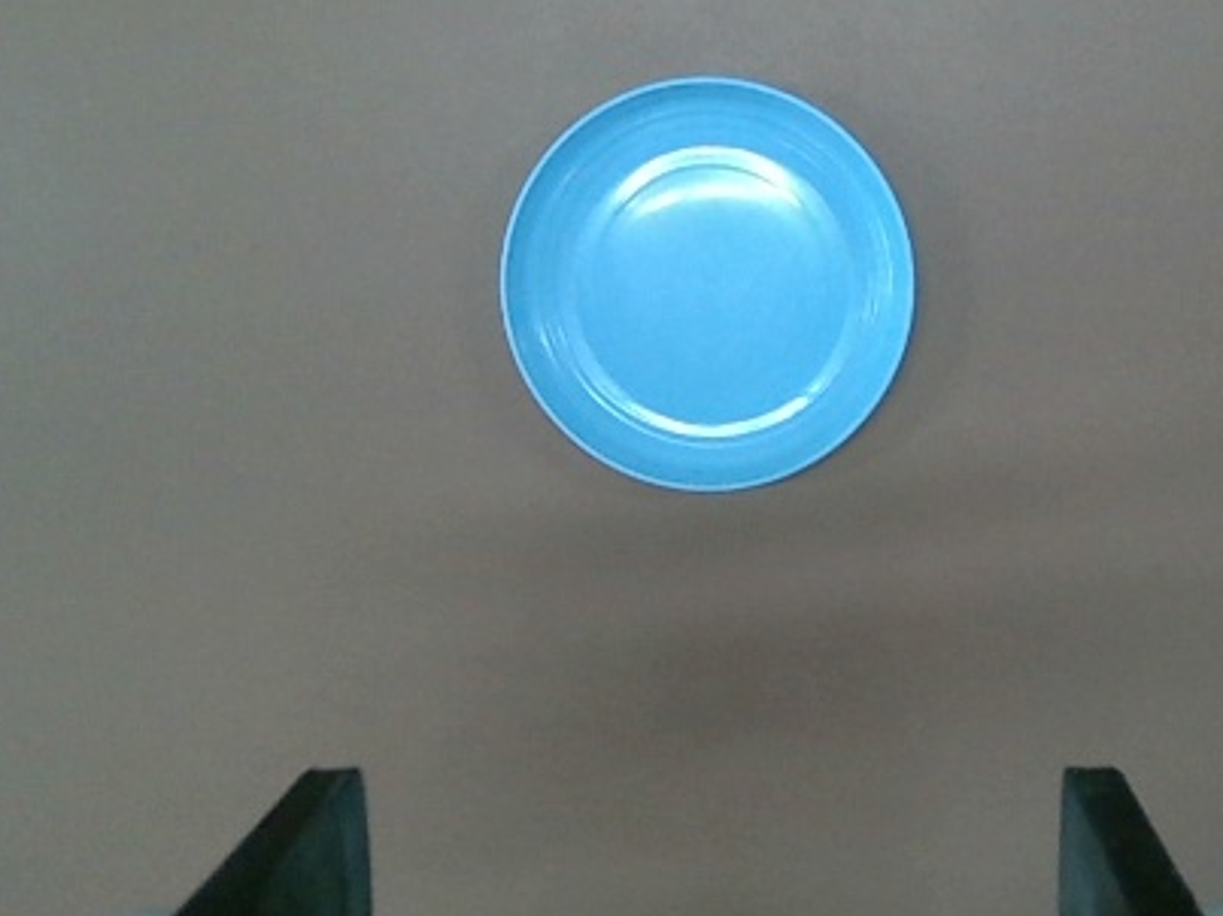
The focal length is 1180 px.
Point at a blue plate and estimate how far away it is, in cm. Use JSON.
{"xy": [705, 268], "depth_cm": 58.1}
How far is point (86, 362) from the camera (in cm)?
59.3
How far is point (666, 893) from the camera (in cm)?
61.8
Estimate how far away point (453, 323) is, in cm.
59.0
